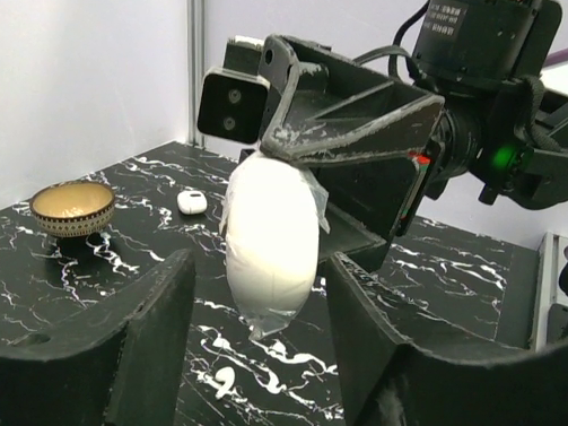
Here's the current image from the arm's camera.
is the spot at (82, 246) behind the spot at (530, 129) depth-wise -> yes
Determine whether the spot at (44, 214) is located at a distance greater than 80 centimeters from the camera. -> no
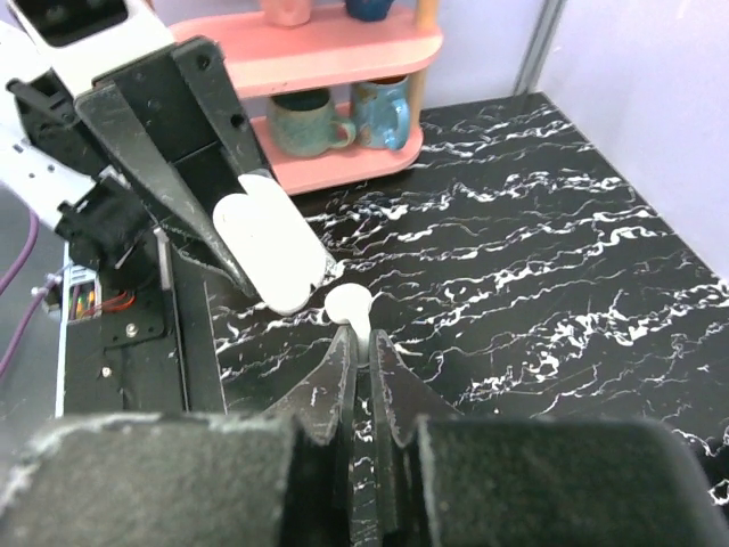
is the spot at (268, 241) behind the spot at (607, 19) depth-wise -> no
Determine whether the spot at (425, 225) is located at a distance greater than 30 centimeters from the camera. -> yes
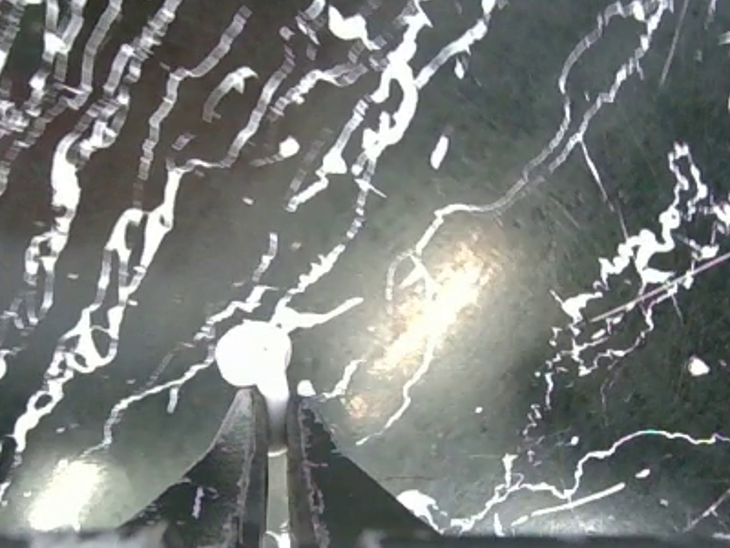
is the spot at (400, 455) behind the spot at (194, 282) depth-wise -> no
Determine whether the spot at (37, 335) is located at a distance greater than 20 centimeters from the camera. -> yes
